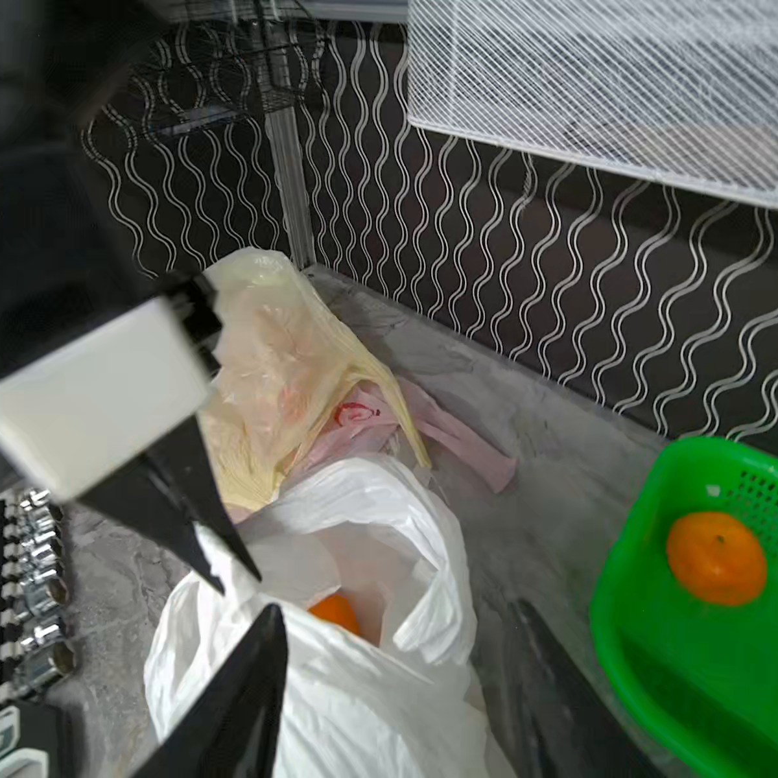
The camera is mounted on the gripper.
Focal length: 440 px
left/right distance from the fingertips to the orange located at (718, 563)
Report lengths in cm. right by 27.9
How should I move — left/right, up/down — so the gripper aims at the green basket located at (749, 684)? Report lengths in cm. right by 28.8 and down by 28.2
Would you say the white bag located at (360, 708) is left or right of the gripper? left
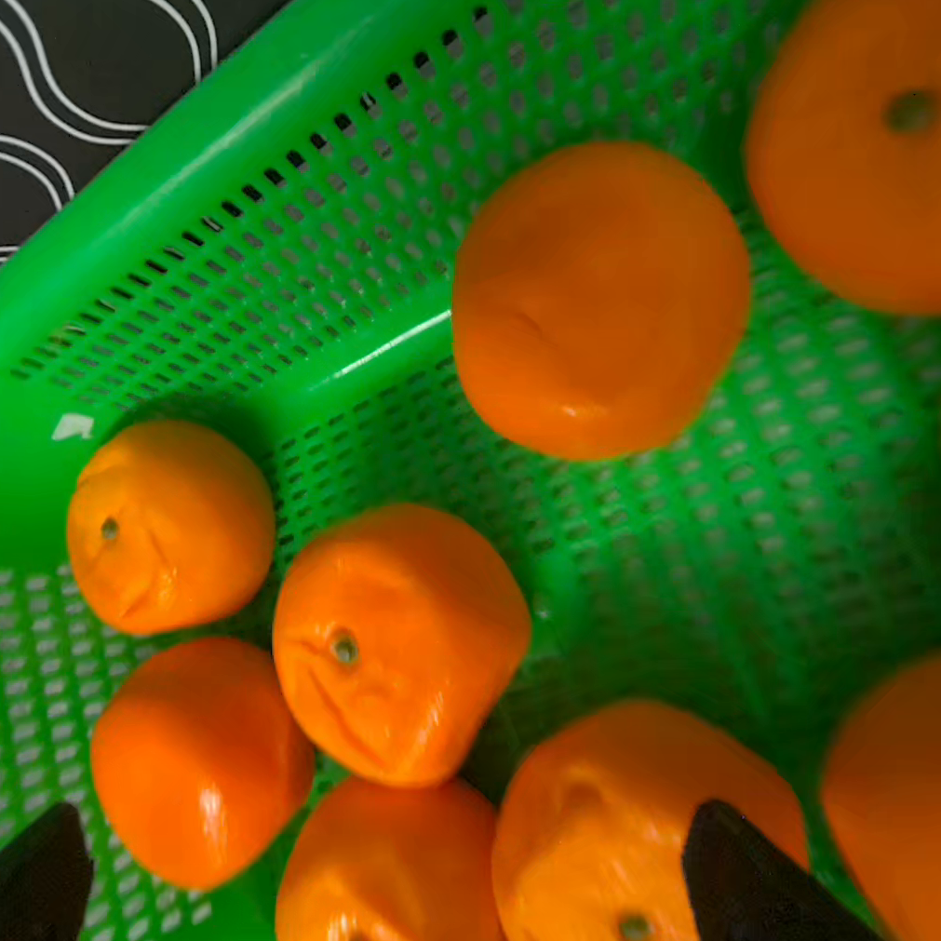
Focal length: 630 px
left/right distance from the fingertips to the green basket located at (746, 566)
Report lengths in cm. right by 9.6
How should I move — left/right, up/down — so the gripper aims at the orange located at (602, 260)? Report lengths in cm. right by 4.8 and up by 6.7
